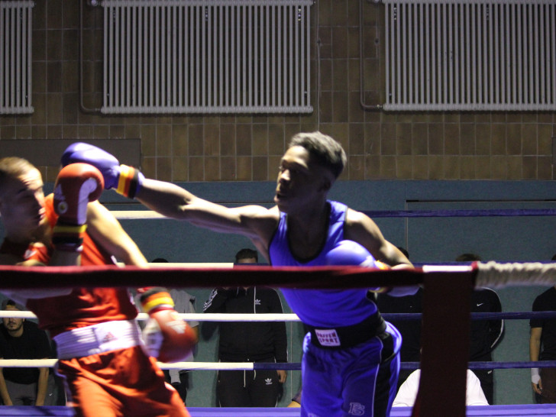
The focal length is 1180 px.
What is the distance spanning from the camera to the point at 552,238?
33.8 feet

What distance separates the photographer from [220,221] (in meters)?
3.56

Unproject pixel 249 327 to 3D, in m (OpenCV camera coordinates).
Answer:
(-0.21, 0.88, 8.75)

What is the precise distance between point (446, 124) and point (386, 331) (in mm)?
6870

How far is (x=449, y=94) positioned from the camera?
10.4m

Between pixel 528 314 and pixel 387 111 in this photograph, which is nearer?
pixel 528 314

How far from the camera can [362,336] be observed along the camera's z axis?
3537mm

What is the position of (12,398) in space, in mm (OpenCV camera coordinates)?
(-1844, 1319, 8195)

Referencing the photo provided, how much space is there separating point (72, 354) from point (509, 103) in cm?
781

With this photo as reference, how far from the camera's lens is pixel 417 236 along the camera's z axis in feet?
34.1

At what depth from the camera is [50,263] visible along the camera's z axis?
118 inches

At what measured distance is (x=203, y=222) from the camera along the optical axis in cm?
360

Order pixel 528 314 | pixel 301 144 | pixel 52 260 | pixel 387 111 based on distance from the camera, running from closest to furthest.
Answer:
pixel 52 260 → pixel 301 144 → pixel 528 314 → pixel 387 111

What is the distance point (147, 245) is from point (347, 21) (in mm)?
2666

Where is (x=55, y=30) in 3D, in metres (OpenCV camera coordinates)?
(-1.99, -1.58, 10.52)

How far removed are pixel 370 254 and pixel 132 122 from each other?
286 inches

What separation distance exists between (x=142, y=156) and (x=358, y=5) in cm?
233

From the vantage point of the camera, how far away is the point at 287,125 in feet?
34.2

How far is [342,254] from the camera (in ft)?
11.1

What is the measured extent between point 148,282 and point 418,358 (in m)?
5.77

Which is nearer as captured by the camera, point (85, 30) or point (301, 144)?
point (301, 144)

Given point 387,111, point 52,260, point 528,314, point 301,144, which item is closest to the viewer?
point 52,260

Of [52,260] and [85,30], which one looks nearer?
[52,260]
